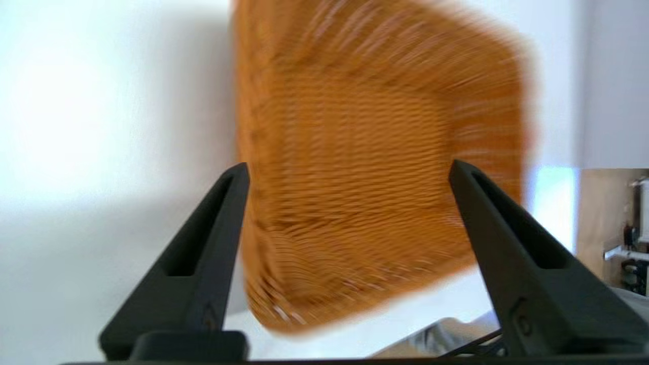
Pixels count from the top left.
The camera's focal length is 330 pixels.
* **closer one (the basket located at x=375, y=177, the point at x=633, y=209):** The basket located at x=375, y=177.
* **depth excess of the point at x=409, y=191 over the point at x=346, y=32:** 10.3 cm.
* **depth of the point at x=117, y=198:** 19.3 cm.
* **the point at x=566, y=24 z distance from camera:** 60.5 cm.
